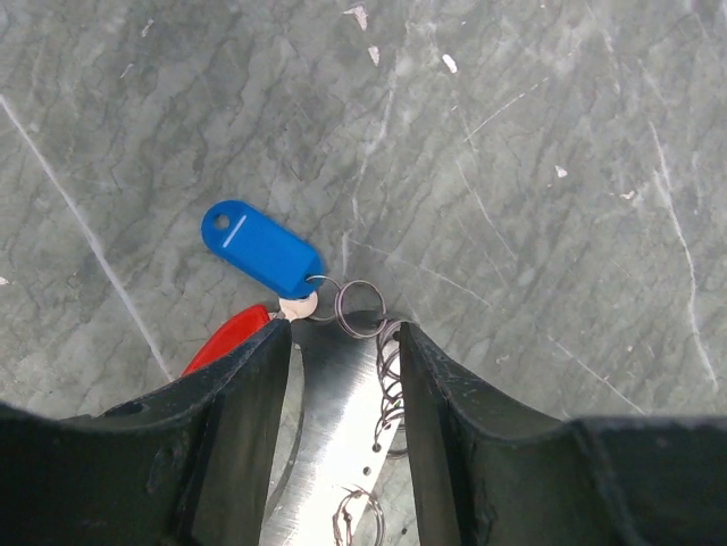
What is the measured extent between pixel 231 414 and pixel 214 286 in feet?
0.322

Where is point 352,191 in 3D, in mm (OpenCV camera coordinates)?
(-4, -33, 176)

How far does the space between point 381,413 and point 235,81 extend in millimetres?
142

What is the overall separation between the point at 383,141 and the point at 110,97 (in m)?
0.101

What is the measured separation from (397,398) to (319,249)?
0.069 metres

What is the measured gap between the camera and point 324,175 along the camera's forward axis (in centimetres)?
17.4

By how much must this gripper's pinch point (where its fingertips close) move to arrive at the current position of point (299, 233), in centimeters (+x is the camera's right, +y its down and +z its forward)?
(-2.6, -3.5, 2.4)

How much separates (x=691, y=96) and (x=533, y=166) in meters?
0.089

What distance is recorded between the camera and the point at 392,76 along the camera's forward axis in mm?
177

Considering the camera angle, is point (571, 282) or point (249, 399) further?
point (571, 282)

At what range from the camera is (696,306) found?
0.694 ft

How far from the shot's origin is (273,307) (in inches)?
6.80

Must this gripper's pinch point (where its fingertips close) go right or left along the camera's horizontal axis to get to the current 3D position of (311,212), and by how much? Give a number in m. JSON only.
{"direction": "left", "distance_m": 0.021}

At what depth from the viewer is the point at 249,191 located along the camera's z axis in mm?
169

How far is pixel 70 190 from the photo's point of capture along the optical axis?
0.515ft

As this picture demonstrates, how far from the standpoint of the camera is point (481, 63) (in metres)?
0.184

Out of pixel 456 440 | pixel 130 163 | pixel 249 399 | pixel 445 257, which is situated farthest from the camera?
pixel 445 257

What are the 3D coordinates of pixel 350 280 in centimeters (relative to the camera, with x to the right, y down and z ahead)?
(-0.5, 0.2, 17.8)

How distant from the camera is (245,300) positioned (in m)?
0.171

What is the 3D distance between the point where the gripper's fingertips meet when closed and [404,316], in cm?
3.8

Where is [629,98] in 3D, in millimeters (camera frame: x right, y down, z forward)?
(121, -80, 199)

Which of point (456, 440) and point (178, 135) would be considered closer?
point (456, 440)

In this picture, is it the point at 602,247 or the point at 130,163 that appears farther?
the point at 602,247

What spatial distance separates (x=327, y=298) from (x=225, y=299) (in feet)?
0.128

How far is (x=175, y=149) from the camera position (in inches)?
6.42

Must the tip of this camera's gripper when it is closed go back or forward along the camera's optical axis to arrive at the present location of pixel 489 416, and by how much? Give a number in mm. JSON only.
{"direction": "back", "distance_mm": 76}

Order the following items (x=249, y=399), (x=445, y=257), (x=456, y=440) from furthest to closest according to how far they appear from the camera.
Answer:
(x=445, y=257) → (x=249, y=399) → (x=456, y=440)
